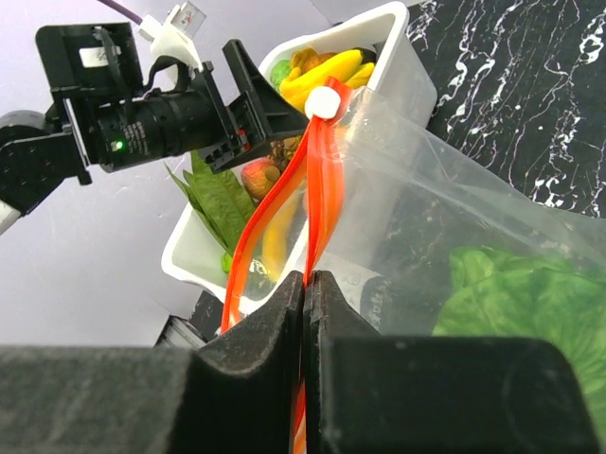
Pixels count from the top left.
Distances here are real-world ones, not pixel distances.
<question>distance the point at (x=26, y=230) and the point at (x=155, y=127)</question>
<answer>17.7 inches</answer>
<question>Tell me the distance from the viewpoint to the point at (x=130, y=312).</question>
<answer>31.2 inches</answer>
<question>The point at (x=449, y=362) is how far from the point at (x=123, y=26)?</question>
<answer>15.4 inches</answer>
<question>How far into the scene is the point at (x=155, y=127), counting from the camera?</question>
<answer>14.3 inches</answer>
<question>how much behind the point at (x=411, y=428) is the point at (x=126, y=87)</question>
<answer>12.6 inches</answer>
<question>Need the closer of the point at (x=26, y=230) and the point at (x=123, y=26) to the camera.</question>
<answer>the point at (x=123, y=26)</answer>
